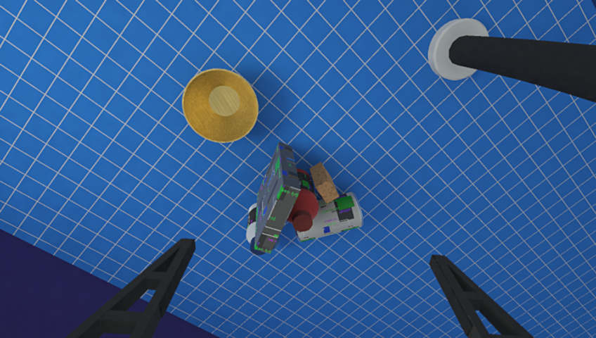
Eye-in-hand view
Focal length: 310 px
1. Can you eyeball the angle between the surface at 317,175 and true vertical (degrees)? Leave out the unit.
0
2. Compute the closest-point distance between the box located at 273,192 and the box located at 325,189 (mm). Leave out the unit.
47
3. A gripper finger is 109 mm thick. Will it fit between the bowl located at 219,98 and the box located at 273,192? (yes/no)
No
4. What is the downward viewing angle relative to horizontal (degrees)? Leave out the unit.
65
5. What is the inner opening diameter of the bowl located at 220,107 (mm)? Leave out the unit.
106
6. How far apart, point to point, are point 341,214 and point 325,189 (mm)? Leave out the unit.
67
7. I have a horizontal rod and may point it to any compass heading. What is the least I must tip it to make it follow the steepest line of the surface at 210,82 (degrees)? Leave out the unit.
51
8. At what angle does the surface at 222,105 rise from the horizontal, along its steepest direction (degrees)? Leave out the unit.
0
